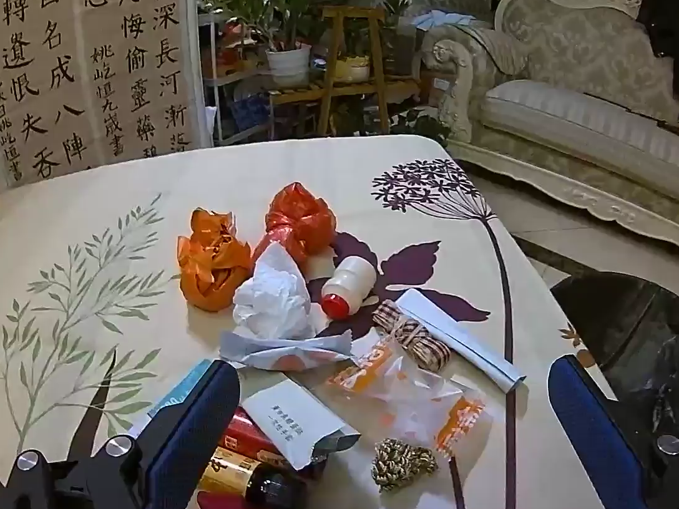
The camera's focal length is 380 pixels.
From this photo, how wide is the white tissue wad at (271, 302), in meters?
A grasp on the white tissue wad at (271, 302) requires a jaw opening of about 0.042 m.
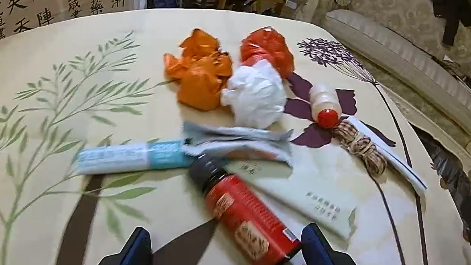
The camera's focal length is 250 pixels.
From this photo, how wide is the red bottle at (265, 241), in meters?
A grasp on the red bottle at (265, 241) requires a jaw opening of about 0.022 m.
